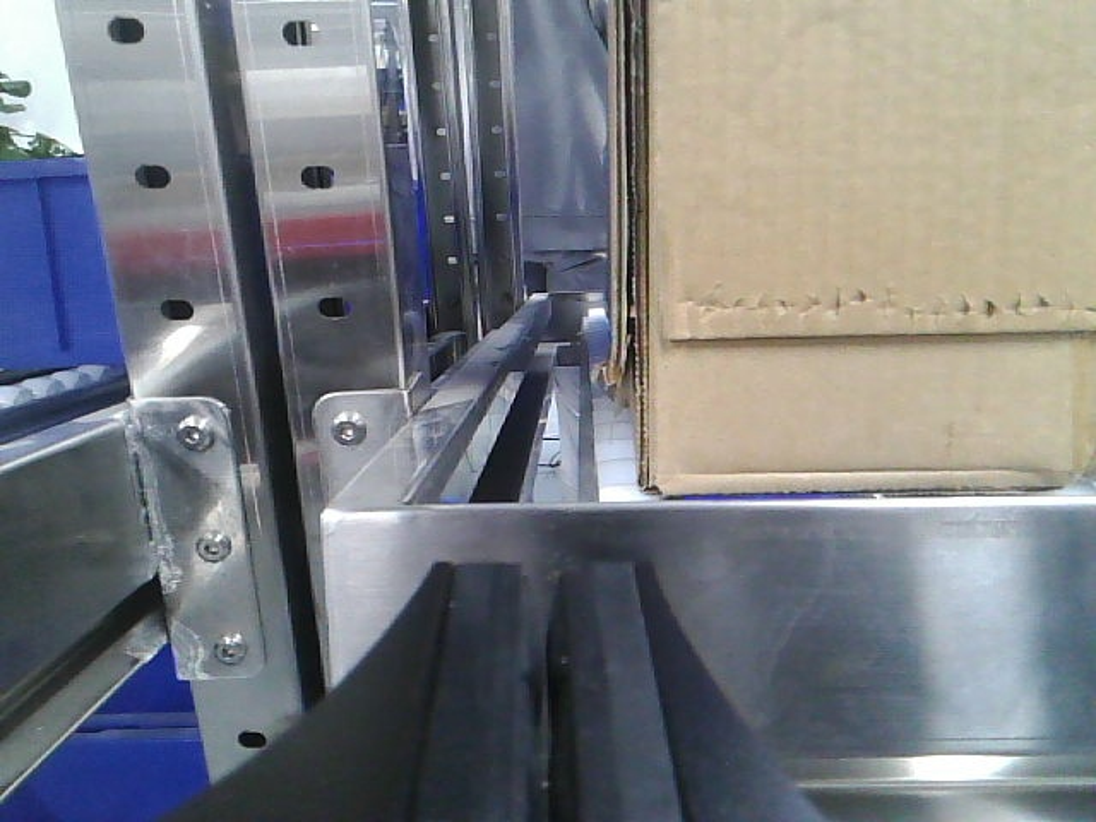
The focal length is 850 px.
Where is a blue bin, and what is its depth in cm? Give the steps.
Location: (59, 324)
Opposite edges: (51, 160), (61, 367)
Size in the image = √((61 − 51)² + (367 − 160)²) = 207 px
Physical size ≈ 18.6 cm
Distance = focal length × physical size / size in the image = 850 × 18.6 / 207 = 76.4 cm
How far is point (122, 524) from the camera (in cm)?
31.8
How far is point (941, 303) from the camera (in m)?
0.215
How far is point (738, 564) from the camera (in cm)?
20.6
